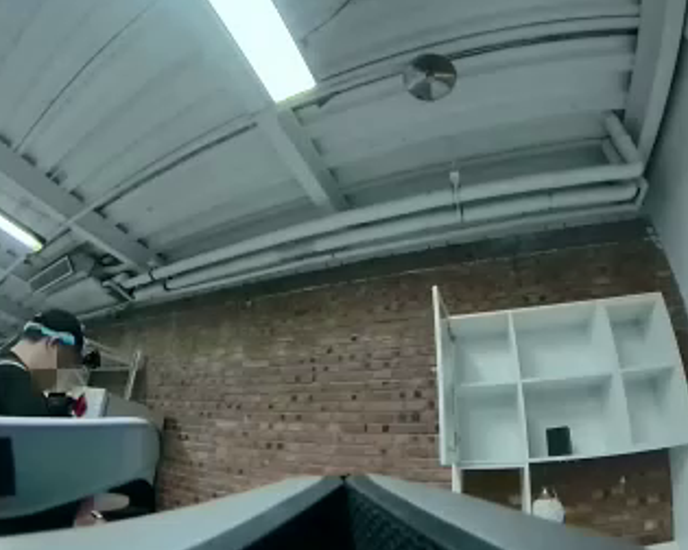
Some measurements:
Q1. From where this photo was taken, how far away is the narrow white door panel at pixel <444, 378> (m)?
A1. 1.08 m

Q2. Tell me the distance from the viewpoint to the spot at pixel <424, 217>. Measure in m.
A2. 1.79 m

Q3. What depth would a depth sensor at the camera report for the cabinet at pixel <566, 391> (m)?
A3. 1.25 m

